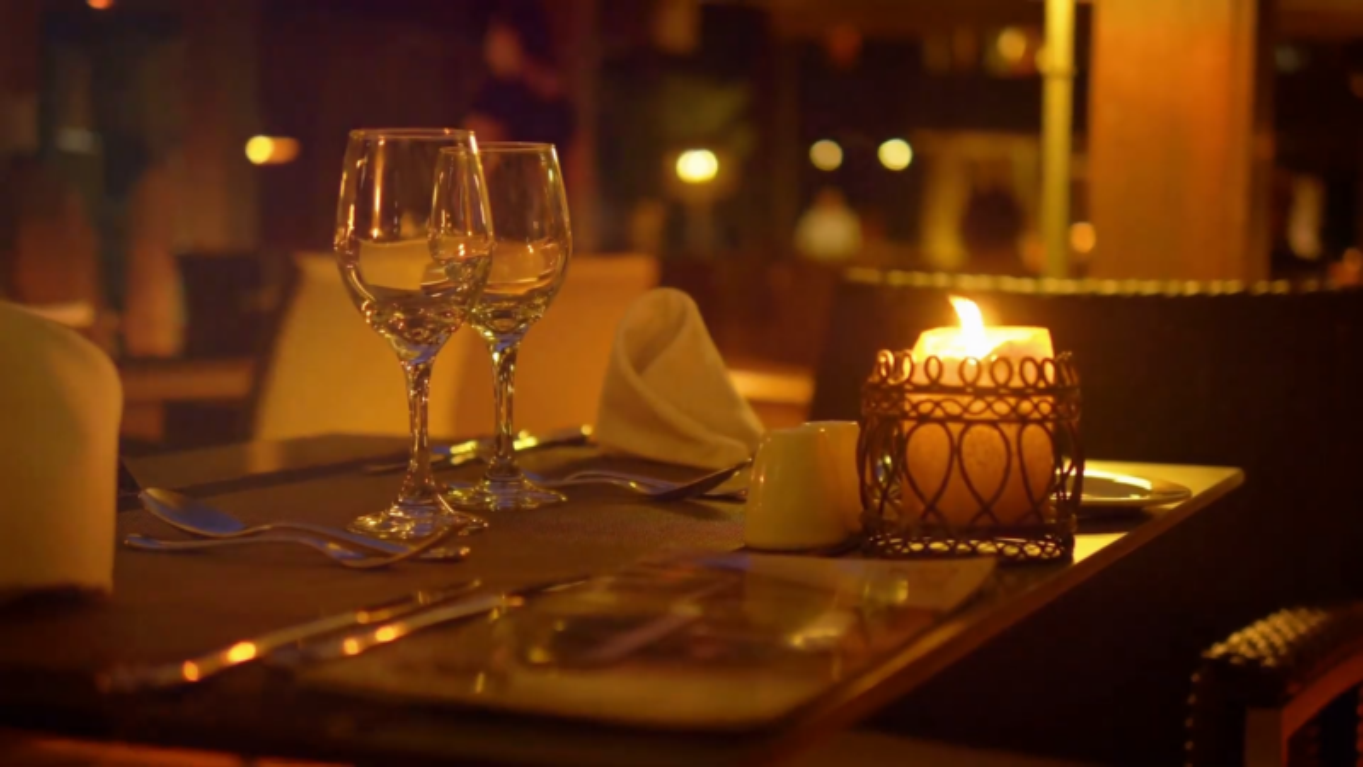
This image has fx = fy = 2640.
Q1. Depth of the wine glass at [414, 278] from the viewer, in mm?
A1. 1313 mm.

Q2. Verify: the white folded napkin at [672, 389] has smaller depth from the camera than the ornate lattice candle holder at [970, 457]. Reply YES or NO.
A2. NO.

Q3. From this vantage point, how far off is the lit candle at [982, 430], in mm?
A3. 1280 mm.

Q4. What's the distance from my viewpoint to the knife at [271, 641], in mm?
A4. 1046 mm.

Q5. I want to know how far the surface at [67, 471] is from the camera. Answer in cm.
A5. 114.1 cm.

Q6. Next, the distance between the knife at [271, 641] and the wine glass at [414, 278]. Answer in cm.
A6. 31.0 cm.

